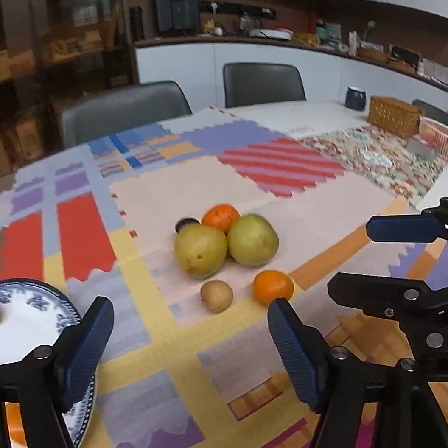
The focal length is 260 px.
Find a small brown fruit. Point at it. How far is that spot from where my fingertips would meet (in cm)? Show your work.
Where the fingertips would meet: pixel (190, 301), depth ≈ 13.1 cm
Small brown fruit: pixel (215, 296), depth ≈ 20.4 cm
Ahead = object depth - fingertip depth = 20.4 - 13.1 = 7.3 cm
Right of the fingertips ≈ 2.0 cm
Down from the fingertips ≈ 1.5 cm
Straight-line distance = √(ahead² + right² + down²) = √(7.3² + 2.0² + 1.5²) = 7.7 cm
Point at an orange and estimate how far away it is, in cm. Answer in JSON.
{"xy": [273, 286], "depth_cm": 20.1}
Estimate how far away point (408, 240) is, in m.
0.127
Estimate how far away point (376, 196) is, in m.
0.330
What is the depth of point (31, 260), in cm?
27.6
